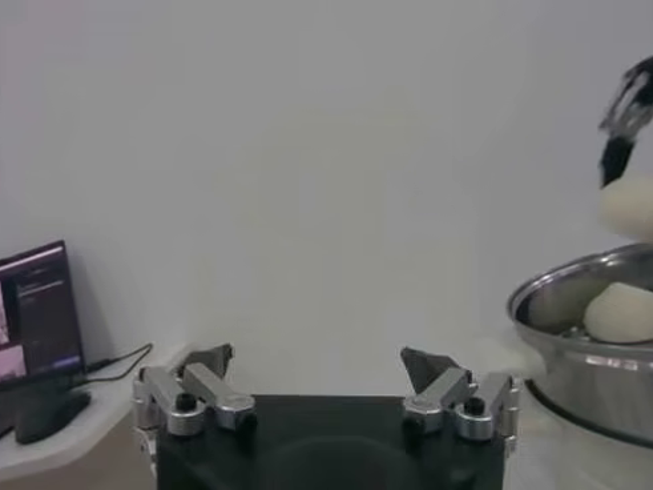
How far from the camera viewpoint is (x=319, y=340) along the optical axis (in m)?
0.79

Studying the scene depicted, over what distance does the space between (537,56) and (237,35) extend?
1.623ft

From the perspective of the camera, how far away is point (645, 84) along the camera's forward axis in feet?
1.22

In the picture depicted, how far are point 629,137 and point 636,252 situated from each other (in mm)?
189

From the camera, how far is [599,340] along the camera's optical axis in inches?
19.10

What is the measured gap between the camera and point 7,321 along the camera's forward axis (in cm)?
78.8

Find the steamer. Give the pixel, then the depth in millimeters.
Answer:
(619, 385), 319 millimeters

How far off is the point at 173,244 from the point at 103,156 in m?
0.21

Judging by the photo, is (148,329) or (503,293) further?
(148,329)

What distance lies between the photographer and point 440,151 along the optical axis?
28.94 inches

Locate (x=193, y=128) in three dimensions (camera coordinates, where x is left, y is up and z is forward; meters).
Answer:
(0.241, 0.210, 0.778)

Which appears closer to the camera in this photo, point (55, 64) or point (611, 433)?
point (611, 433)

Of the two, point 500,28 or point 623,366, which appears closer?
point 623,366

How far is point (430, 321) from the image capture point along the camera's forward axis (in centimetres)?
76.1

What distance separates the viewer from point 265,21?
29.44 inches

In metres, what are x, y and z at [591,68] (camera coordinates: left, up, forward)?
(-0.405, 0.270, 0.690)

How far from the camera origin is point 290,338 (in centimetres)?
79.0

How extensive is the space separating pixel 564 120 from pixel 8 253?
104.0 cm
